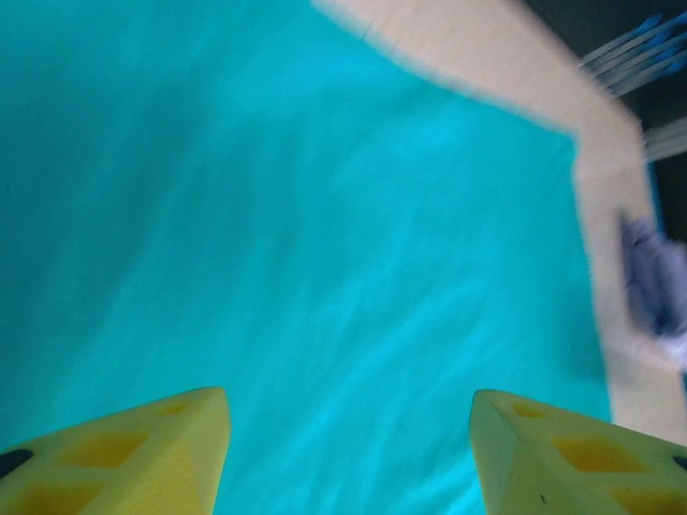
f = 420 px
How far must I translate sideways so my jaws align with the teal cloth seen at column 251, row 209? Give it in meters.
0.050 m left

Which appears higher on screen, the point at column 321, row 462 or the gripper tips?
the gripper tips

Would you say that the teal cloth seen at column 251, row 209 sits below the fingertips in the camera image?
no

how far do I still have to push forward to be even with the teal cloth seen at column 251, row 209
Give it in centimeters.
13.2 cm

